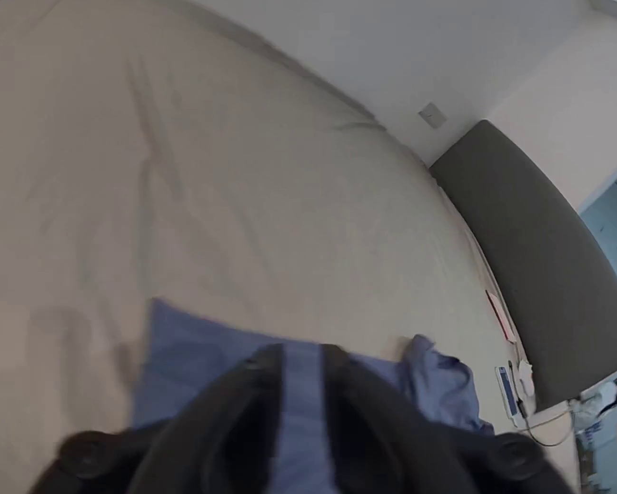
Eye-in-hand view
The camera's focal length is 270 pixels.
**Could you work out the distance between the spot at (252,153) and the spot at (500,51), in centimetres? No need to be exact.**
162 centimetres

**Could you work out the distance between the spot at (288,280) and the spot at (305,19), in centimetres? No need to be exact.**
122 centimetres

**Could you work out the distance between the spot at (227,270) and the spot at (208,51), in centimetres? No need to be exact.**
62 centimetres

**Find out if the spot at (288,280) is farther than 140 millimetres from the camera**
yes

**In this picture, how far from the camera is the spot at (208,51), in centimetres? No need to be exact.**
54 centimetres

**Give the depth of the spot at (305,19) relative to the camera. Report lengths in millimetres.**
919 millimetres

